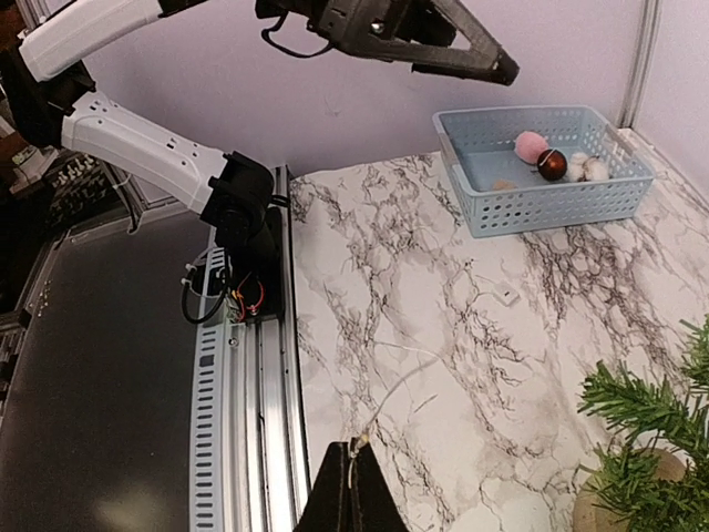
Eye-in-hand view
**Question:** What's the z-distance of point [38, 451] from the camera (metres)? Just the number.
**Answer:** 0.357

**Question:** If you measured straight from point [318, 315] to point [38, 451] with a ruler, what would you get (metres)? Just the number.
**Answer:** 0.440

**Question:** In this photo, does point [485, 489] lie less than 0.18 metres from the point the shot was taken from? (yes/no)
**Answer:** no

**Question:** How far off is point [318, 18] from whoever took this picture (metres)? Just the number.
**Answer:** 0.224

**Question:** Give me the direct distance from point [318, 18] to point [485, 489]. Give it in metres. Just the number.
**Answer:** 0.402

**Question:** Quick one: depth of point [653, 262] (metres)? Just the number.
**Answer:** 0.404

